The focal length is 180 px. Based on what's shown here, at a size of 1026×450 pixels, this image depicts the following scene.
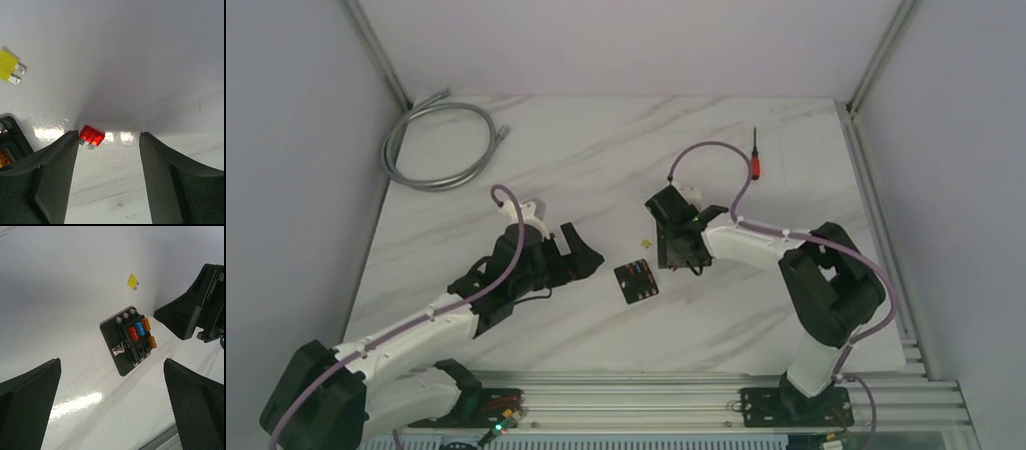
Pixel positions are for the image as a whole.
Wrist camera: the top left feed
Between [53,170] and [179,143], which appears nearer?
[53,170]

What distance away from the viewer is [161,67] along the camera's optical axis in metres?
0.132

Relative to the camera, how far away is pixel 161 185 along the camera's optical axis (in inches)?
3.50

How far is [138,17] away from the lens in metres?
0.119

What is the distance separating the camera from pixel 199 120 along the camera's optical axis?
0.150 m

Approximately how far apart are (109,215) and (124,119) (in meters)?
0.113

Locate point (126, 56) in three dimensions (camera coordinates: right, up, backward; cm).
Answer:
(1.0, 3.9, -12.8)

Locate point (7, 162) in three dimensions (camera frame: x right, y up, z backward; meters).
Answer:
(-0.078, -0.038, -0.135)

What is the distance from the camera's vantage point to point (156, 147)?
105mm

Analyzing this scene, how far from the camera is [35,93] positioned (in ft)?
0.449

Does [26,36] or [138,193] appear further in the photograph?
[138,193]

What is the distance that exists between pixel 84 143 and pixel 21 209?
0.313ft

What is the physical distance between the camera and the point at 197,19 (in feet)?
0.395

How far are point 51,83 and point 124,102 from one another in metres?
0.056

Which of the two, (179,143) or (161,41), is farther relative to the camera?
(179,143)

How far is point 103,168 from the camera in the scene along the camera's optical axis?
166 mm

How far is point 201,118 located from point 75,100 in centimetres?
10.3
